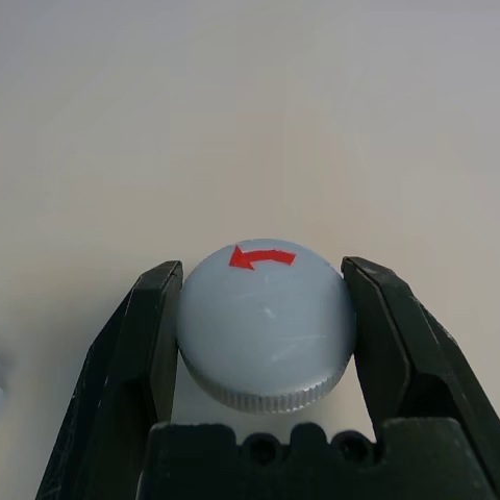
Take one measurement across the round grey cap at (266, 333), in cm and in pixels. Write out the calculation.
Real size ≈ 4.9 cm
Edges: (266, 240), (266, 413)
Size in pixels = 413 − 240 = 173 px
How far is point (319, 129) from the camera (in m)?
0.230
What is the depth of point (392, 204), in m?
0.188
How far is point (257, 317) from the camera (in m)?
0.104
